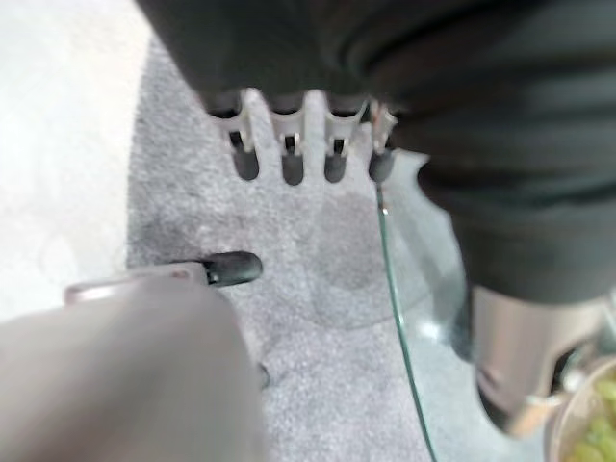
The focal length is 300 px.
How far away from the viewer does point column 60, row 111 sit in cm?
57 cm, roughly.

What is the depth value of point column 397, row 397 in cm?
About 76 cm.

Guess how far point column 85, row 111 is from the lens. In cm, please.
Estimated at 59 cm.

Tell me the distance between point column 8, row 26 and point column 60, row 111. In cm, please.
It's about 18 cm.

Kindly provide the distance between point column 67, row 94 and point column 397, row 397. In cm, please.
That's roughly 97 cm.

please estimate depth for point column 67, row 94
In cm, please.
Roughly 58 cm from the viewpoint.

